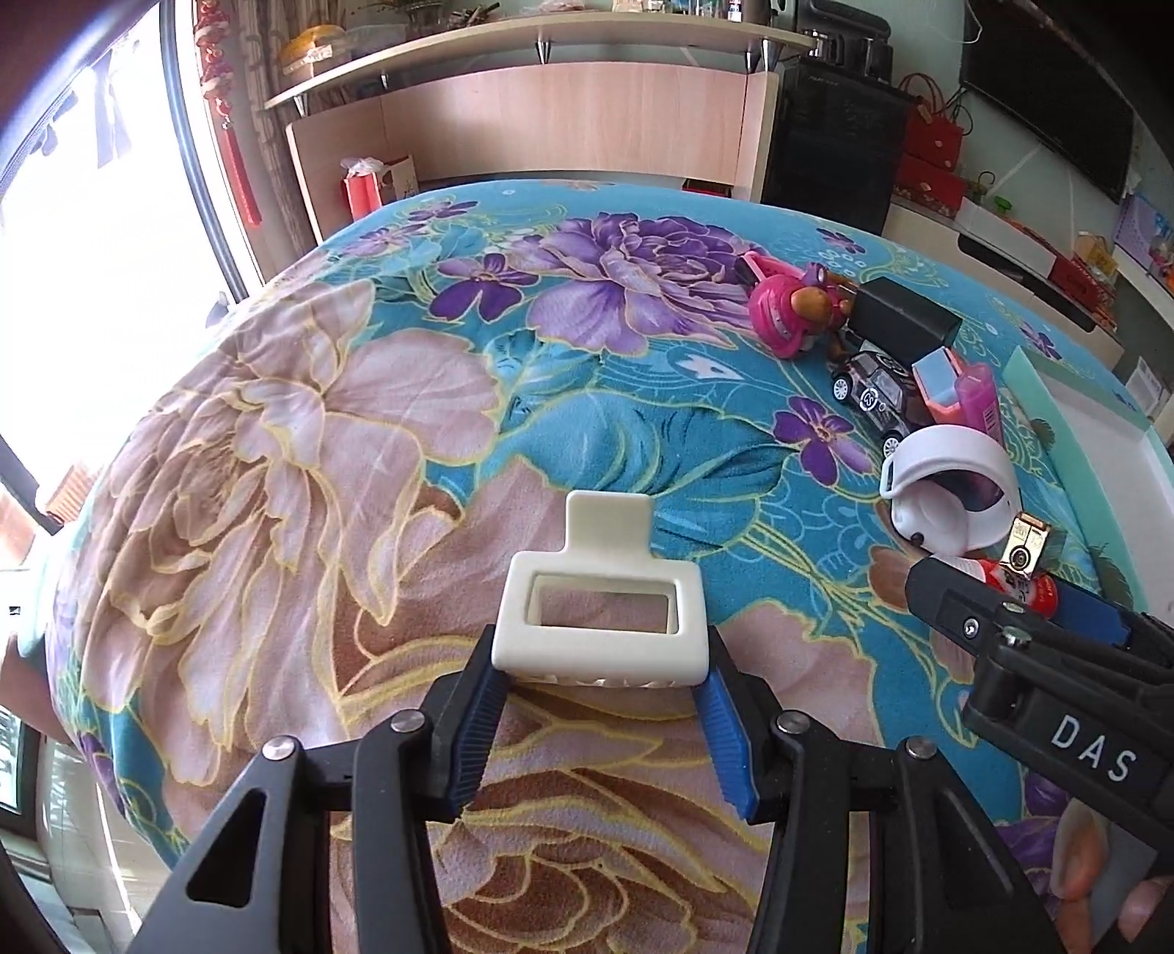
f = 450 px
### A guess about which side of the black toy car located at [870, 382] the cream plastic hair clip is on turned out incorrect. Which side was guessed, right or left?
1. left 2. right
2. right

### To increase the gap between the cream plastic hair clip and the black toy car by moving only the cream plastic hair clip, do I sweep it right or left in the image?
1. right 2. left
2. left

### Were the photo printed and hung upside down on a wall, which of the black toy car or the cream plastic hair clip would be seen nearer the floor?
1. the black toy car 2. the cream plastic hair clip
1. the black toy car

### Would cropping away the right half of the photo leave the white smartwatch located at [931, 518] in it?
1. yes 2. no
2. no

